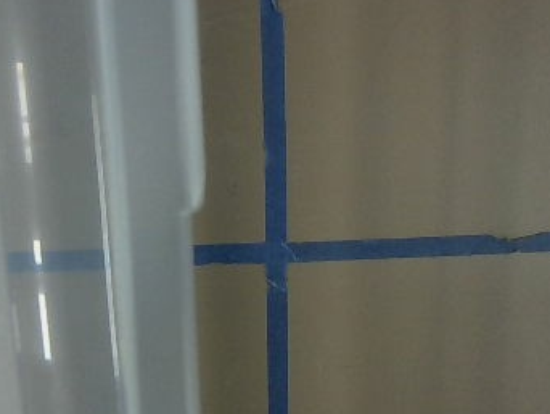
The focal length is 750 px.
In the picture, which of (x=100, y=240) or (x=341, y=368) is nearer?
(x=100, y=240)

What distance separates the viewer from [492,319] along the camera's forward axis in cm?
36.0

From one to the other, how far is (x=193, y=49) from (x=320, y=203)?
8.8 cm

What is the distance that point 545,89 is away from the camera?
0.329 meters

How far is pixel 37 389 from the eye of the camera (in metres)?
0.353

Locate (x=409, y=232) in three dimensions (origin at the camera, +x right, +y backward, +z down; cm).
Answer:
(6.2, -34.4, 1.2)

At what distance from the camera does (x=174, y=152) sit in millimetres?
325

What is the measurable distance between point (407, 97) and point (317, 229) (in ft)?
0.234

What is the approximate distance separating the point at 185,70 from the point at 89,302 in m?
0.114

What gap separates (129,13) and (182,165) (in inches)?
2.64

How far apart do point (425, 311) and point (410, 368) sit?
0.099 feet

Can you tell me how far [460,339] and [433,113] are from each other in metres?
0.112

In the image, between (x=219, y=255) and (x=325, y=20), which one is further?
(x=219, y=255)

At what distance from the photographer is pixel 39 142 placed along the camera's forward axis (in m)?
0.320

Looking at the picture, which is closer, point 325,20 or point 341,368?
point 325,20

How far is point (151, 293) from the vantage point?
1.127ft

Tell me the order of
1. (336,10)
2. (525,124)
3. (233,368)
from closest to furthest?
(336,10)
(525,124)
(233,368)

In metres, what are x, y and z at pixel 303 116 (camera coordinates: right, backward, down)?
(0.012, -0.325, -0.039)

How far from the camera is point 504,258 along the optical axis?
13.83 inches

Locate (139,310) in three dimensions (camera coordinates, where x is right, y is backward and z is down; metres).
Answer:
(-0.062, -0.345, 0.047)

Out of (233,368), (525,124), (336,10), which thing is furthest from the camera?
(233,368)

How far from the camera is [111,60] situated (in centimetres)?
31.2

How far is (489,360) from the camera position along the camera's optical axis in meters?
0.366
